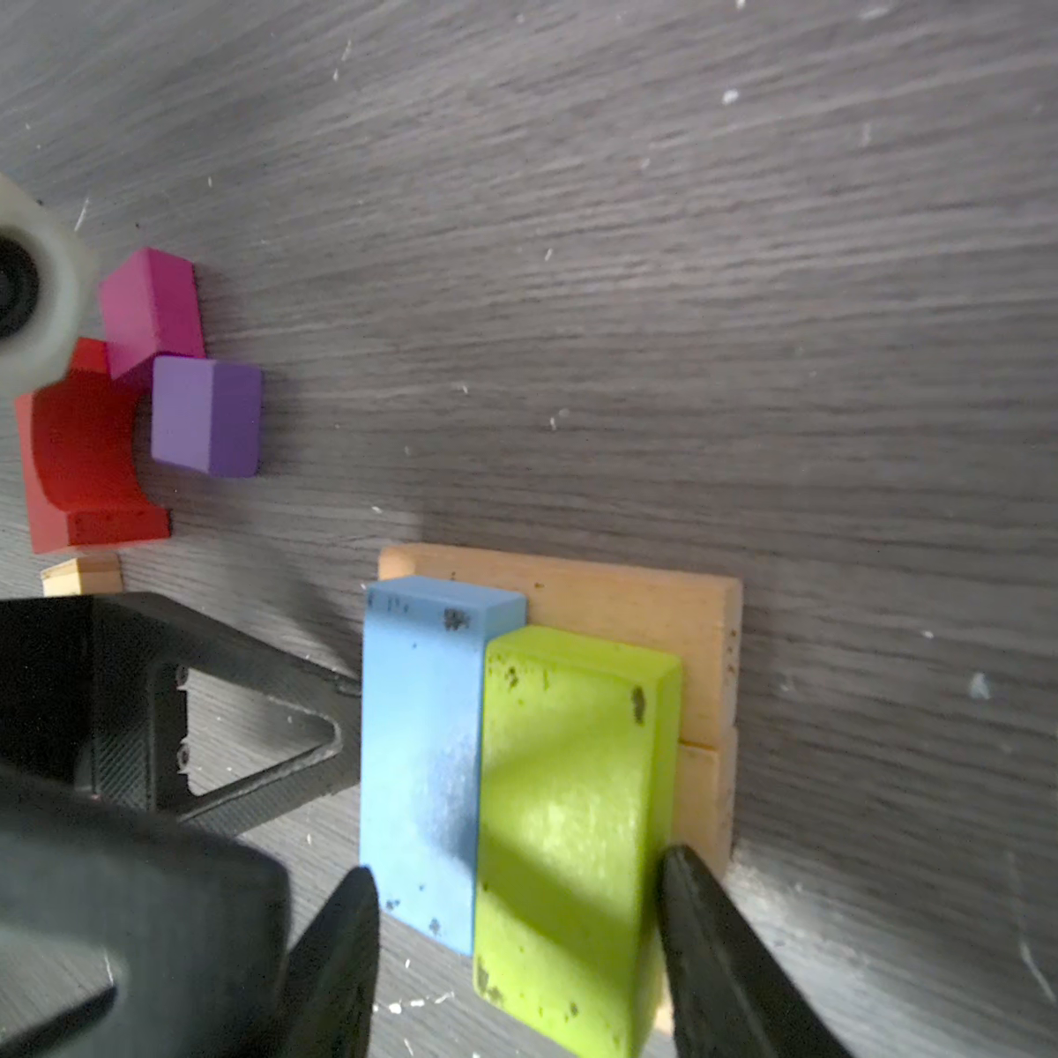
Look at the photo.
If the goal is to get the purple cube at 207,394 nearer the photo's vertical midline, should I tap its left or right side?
left
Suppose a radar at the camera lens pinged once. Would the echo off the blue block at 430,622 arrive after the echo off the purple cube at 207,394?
no
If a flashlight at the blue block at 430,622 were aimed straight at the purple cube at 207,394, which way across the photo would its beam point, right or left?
left
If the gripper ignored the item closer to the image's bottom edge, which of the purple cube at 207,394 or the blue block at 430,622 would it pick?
the purple cube
